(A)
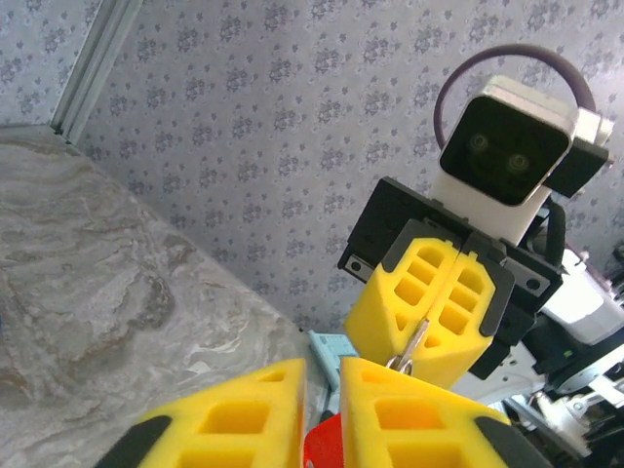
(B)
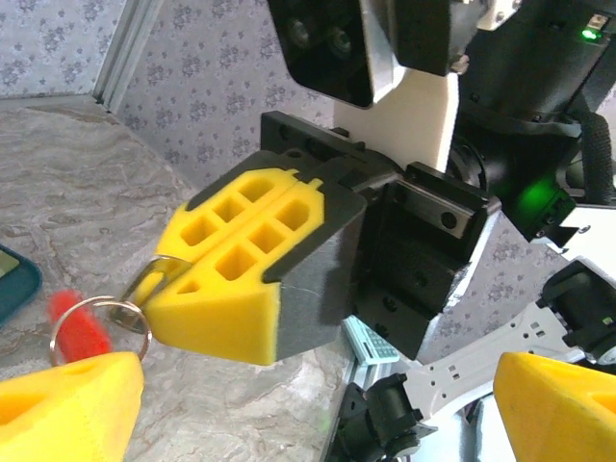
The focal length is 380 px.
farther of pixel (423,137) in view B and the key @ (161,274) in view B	Pixel (423,137) in view B
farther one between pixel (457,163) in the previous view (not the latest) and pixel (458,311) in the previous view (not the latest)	Pixel (457,163) in the previous view (not the latest)
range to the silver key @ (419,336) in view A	5 in
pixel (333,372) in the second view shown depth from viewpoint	25 in
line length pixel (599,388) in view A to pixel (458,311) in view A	16 in
